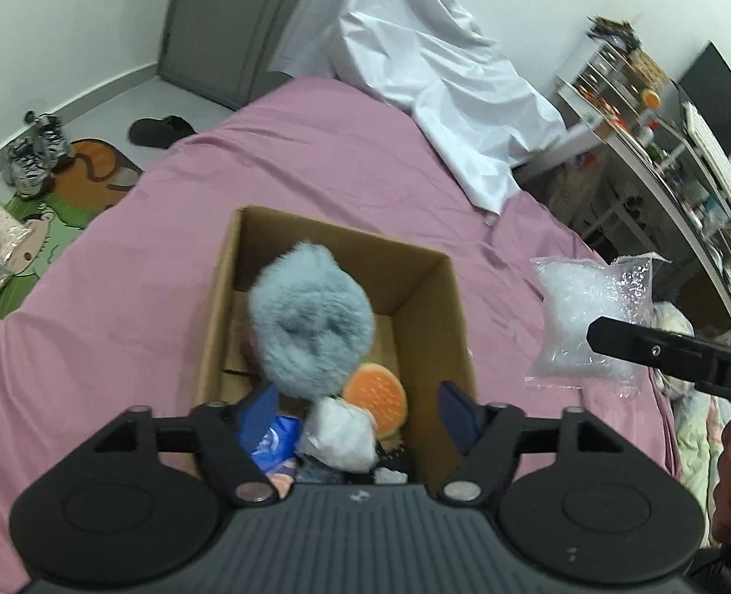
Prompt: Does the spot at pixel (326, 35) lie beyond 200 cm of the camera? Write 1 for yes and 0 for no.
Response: 0

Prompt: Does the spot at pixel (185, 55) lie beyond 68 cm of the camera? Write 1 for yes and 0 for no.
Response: 1

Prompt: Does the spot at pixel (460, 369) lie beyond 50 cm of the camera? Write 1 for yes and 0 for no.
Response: 0

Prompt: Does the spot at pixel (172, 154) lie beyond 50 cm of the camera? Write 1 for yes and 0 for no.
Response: 0

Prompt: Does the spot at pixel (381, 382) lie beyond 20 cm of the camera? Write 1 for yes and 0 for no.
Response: 1

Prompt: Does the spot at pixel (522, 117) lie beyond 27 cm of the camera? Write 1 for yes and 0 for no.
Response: 1

